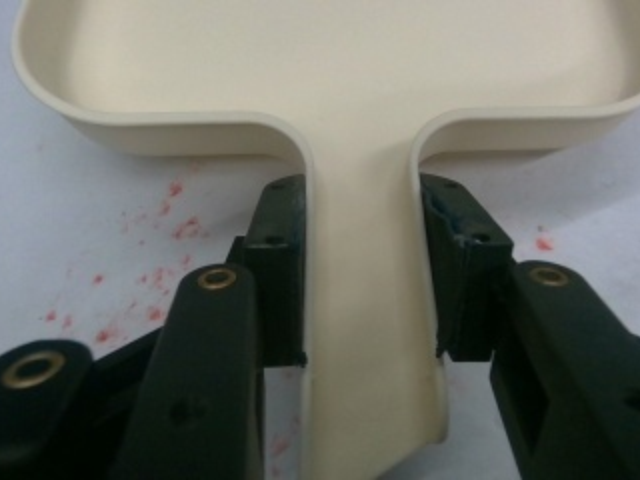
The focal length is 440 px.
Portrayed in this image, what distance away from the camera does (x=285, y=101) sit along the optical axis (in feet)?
0.403

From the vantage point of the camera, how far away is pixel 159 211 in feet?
0.448

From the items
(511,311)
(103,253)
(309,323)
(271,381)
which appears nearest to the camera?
(511,311)

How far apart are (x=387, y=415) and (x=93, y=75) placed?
0.122m

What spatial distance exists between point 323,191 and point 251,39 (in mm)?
58

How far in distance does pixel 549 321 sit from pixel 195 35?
127 mm

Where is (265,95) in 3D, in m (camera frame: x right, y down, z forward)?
(-0.016, -0.041, 0.124)

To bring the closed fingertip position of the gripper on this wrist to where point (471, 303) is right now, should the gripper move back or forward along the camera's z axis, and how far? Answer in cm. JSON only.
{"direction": "back", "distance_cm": 3.3}

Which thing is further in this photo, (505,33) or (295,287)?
(505,33)

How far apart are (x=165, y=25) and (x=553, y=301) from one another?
136mm

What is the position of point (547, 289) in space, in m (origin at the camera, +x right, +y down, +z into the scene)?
(0.036, 0.008, 0.067)

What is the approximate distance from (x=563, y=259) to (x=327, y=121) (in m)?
0.077

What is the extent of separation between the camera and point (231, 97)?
0.125 metres

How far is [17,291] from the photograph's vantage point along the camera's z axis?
13.3cm

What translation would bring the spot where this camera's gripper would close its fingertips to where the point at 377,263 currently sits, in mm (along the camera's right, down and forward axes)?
(4, 10, -4)

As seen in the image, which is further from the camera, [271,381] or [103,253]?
[103,253]

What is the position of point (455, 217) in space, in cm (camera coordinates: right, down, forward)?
(2.5, -0.4, 8.0)

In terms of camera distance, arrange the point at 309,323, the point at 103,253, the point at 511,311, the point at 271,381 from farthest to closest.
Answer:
the point at 103,253, the point at 271,381, the point at 309,323, the point at 511,311

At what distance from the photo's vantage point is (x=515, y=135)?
10.1 cm

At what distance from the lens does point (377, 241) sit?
0.345 feet

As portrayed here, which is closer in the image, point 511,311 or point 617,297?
point 511,311

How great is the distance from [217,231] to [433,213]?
0.233ft

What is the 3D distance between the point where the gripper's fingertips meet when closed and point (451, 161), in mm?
38

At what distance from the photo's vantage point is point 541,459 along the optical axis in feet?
0.196

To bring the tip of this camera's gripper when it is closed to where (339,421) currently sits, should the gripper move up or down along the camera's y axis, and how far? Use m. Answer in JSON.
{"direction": "down", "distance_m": 0.042}

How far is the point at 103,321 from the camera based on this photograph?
0.417ft

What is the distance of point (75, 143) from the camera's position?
0.148m
